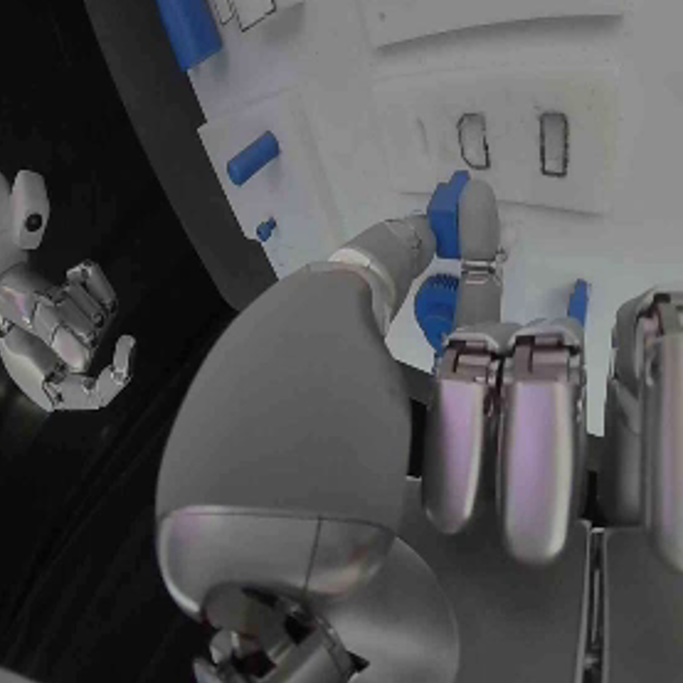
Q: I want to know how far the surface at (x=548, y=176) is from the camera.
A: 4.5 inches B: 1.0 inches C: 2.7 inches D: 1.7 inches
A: A
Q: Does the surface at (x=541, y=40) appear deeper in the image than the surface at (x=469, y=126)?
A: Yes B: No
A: B
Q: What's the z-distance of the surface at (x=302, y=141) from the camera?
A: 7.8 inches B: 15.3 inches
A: A
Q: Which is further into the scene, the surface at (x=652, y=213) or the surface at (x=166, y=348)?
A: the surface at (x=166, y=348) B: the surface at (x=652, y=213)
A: A
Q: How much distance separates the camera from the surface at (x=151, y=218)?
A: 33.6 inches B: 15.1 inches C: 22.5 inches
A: C
